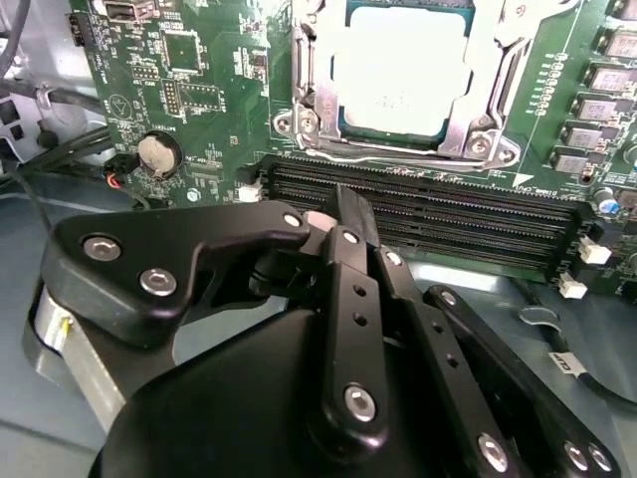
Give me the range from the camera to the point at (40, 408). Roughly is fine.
14 centimetres
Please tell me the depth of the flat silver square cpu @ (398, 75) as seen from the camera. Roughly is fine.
14 centimetres
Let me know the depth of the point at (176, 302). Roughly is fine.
7 centimetres
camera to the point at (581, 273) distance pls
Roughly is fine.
16 centimetres
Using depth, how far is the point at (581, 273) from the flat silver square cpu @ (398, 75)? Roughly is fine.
11 centimetres
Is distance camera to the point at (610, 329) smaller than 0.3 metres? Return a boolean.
true
